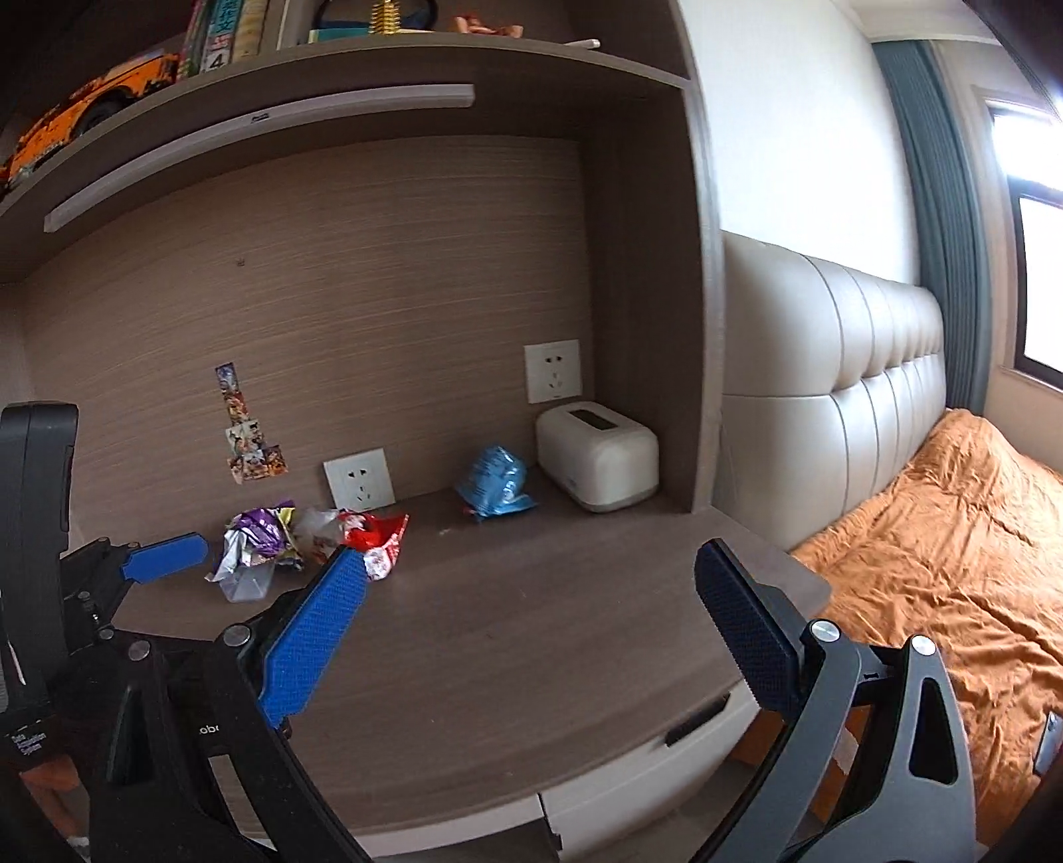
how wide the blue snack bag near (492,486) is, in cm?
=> Roughly 8.9 cm.
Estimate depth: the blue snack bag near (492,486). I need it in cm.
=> Roughly 48.0 cm.
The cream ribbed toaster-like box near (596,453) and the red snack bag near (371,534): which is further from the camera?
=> The cream ribbed toaster-like box.
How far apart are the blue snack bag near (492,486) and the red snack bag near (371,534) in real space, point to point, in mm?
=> Roughly 156 mm.
